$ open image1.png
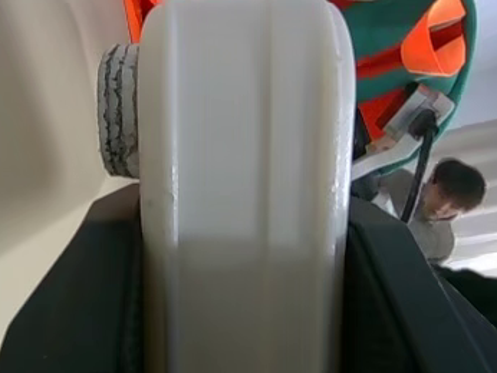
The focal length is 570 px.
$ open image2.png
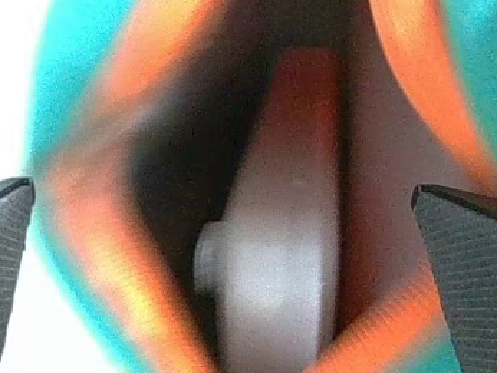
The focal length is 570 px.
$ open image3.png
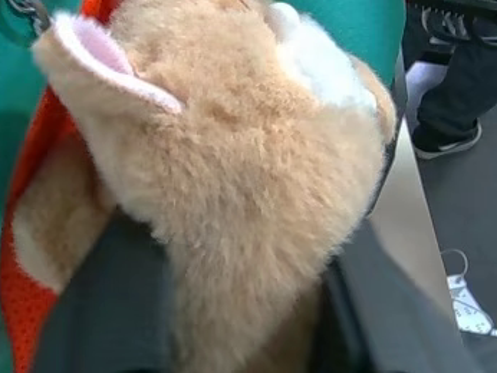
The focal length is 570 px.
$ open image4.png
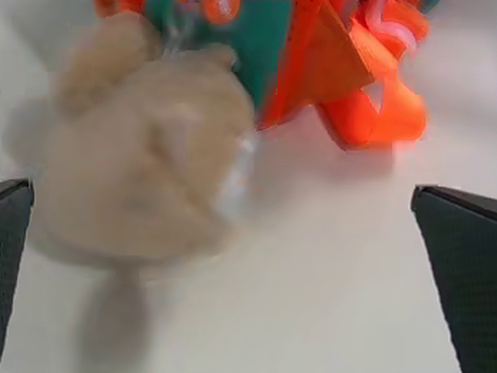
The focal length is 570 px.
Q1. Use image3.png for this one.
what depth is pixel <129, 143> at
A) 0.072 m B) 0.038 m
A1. A

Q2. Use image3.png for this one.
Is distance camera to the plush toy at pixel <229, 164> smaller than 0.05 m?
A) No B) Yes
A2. A

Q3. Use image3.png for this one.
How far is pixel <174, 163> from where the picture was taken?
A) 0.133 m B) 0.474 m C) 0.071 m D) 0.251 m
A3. C

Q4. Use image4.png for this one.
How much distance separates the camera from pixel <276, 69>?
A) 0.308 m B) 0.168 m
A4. B

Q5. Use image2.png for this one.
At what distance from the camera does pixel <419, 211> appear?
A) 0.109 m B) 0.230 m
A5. A

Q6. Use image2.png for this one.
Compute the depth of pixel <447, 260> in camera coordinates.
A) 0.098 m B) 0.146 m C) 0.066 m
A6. A

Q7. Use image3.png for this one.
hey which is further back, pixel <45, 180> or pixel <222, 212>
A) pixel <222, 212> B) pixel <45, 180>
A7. B

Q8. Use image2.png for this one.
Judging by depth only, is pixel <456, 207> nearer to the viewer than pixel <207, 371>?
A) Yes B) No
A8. A

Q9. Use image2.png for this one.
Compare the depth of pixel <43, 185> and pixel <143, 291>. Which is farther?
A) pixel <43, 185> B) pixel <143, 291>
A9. B

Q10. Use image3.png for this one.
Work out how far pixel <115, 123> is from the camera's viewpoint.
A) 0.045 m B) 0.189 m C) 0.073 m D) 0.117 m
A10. C

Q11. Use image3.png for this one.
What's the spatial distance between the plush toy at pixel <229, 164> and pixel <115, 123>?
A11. 0.016 m

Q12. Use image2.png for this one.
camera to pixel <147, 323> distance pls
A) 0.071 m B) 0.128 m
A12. B

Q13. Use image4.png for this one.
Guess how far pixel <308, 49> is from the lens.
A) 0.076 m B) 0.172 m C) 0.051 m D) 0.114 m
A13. B

